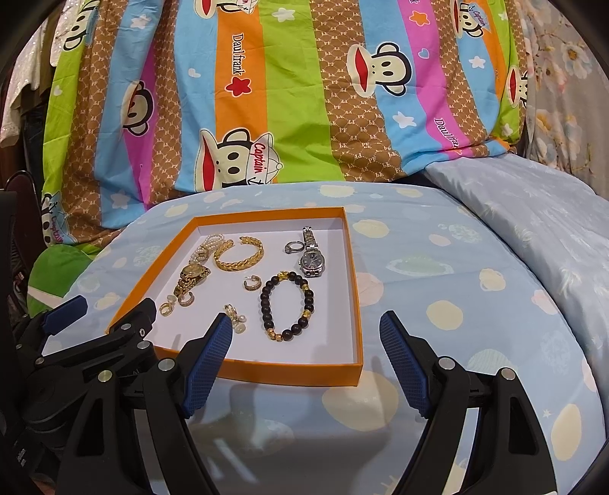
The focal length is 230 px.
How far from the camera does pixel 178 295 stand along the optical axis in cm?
21.6

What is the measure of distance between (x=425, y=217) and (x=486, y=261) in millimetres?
121

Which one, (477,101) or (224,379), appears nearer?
(224,379)

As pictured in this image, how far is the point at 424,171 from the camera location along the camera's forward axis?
45.4 cm

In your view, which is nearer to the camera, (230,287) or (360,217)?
(230,287)

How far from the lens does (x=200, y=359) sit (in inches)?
2.99

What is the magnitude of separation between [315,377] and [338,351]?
1.35 inches

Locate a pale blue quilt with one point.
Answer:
(533, 213)

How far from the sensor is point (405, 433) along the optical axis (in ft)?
0.34

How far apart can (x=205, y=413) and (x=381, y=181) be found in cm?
51.8

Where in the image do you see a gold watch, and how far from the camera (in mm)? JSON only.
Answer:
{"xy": [190, 277], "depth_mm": 228}

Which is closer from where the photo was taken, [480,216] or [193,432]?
[193,432]

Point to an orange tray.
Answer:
[350,275]

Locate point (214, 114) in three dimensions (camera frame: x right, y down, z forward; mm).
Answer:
(-226, -349, 471)

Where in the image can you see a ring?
[293, 248]

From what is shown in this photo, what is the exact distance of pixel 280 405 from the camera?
13.1 centimetres

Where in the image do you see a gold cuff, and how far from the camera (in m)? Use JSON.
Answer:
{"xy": [239, 253], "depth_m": 0.275}

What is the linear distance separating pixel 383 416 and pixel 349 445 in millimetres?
29

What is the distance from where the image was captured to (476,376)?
0.202ft

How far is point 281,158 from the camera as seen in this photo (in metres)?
0.52

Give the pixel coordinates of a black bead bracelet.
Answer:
[287, 304]

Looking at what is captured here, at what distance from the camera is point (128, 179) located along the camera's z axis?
1.657 feet

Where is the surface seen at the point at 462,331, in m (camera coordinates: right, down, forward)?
(0.130, 0.062, 0.158)
